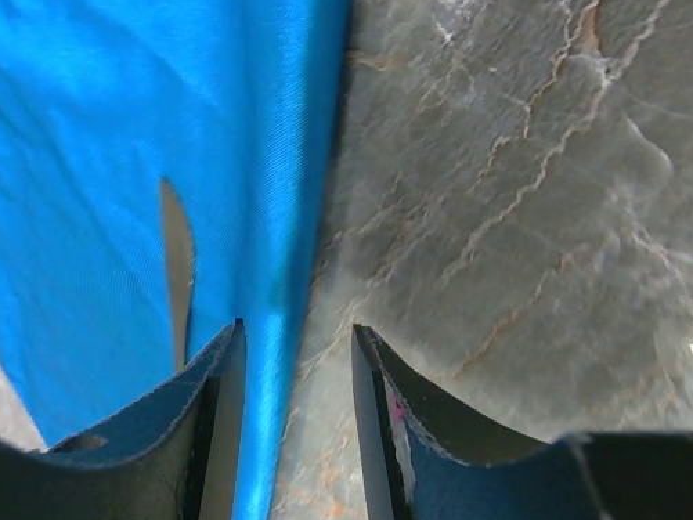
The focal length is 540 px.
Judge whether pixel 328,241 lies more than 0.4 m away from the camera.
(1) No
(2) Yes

1

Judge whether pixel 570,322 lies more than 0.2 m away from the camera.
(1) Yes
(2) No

2

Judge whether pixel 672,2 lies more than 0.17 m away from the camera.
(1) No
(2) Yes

1

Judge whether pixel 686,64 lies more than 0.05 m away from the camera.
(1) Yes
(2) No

1

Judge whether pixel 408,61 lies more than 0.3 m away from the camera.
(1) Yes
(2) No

2

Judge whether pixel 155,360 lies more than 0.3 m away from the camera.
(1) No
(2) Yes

1

